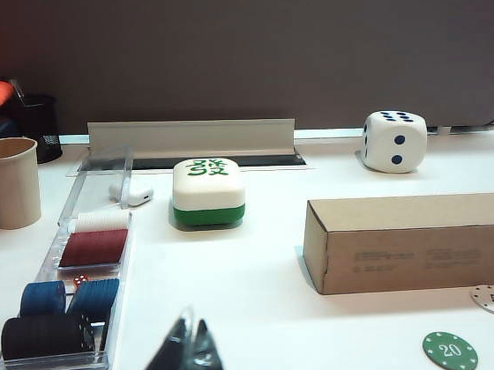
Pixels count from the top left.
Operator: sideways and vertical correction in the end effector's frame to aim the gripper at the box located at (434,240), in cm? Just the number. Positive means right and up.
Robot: [19.0, -14.5]
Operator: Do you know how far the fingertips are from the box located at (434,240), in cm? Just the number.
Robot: 32.6
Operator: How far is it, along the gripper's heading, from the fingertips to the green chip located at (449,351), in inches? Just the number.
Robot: 5.5
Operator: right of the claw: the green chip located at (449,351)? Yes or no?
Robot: yes
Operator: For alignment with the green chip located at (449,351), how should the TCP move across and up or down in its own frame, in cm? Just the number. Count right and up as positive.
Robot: [17.6, -18.7]
